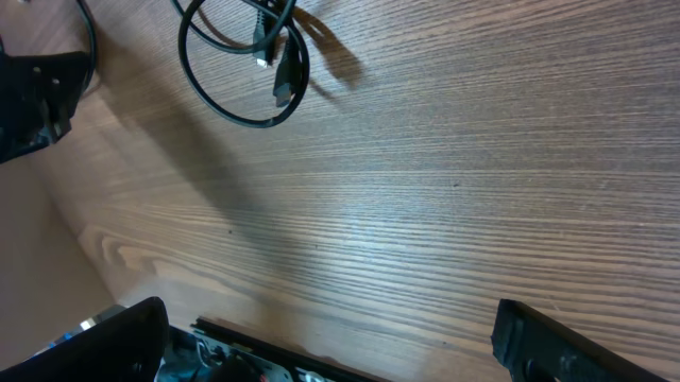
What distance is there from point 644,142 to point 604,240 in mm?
63

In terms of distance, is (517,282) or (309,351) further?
(309,351)

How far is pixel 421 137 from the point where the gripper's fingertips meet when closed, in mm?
173

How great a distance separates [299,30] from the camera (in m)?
0.25

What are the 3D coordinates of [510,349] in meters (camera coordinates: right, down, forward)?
(0.045, 0.041, 0.088)

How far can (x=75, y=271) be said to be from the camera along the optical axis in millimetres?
787

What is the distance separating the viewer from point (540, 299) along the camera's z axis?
248 millimetres

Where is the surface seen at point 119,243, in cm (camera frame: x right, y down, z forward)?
(-41.6, 10.3, 65.6)

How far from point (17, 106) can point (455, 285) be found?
45.0 centimetres

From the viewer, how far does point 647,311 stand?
214mm

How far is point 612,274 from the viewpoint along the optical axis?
0.703ft

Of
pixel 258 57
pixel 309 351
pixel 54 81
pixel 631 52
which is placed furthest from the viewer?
pixel 309 351

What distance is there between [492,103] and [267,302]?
0.37 metres

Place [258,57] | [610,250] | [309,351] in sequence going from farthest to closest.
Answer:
[309,351] → [258,57] → [610,250]

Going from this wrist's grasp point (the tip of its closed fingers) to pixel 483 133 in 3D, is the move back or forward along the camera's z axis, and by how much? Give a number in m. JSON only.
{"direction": "forward", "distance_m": 0.122}

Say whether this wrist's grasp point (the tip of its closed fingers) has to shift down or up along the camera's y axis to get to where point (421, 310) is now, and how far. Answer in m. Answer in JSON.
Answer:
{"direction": "down", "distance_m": 0.076}

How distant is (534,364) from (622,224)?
170mm

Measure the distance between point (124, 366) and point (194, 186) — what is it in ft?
1.22

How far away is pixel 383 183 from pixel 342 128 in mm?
53

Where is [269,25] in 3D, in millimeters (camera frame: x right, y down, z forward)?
(-51, -125, 260)

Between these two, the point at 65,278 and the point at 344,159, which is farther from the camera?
the point at 65,278

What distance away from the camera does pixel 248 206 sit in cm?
38.3

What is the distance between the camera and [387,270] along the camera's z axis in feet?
1.03

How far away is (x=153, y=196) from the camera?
1.620ft

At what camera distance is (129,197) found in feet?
1.77

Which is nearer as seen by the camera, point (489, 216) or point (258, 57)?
point (489, 216)

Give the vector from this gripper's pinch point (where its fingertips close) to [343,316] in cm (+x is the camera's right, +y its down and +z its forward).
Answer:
(0.8, 10.6, 28.8)
